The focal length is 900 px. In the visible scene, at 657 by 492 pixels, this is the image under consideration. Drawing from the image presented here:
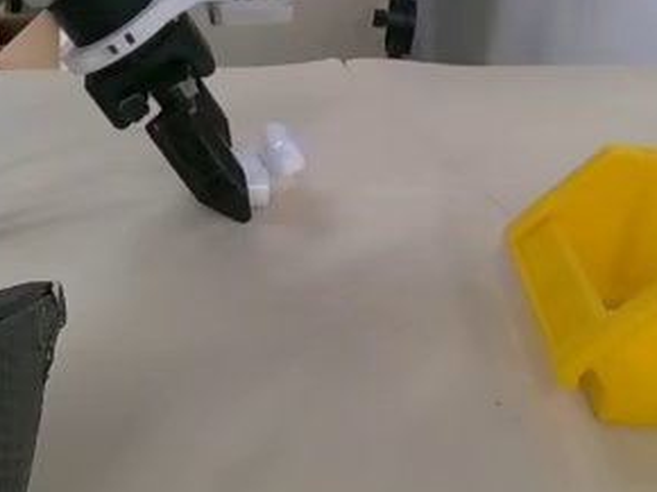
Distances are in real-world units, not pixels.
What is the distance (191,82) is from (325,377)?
0.571ft

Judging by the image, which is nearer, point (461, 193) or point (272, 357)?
point (272, 357)

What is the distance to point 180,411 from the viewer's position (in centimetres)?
34.5

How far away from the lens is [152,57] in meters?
0.442

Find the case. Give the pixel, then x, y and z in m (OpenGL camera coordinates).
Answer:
[277, 148], at (-0.029, 0.056, -0.515)

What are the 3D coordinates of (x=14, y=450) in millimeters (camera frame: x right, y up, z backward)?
(-31, -20, -86)

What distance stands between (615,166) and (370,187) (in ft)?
0.555

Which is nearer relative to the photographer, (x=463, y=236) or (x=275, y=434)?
(x=275, y=434)

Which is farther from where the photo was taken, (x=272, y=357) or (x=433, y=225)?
(x=433, y=225)

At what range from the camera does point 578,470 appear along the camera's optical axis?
13.31 inches

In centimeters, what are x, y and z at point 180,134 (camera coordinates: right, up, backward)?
(-7.7, 5.7, -46.3)

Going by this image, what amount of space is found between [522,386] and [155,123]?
8.97 inches

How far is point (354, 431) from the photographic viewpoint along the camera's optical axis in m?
0.346

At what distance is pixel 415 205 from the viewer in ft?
1.775

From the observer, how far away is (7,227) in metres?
0.469

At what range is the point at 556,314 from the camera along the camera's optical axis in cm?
38.0

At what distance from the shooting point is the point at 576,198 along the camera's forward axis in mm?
438

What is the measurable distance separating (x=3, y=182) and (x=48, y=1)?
0.463 ft
